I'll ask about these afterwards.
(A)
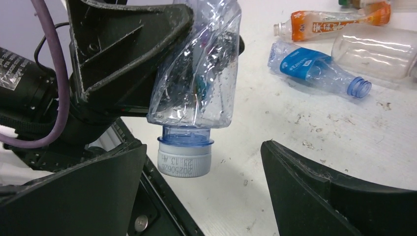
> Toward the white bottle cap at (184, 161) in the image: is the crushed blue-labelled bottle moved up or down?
Down
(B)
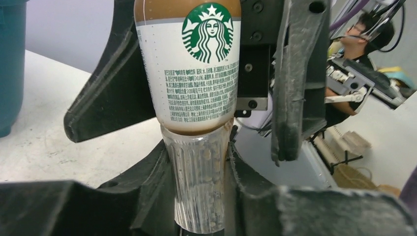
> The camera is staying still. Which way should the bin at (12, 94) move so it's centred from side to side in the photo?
Right
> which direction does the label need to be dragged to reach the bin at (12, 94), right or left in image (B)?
Left
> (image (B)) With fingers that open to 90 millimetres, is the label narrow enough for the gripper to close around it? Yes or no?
Yes
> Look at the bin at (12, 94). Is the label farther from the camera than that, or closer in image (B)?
Closer
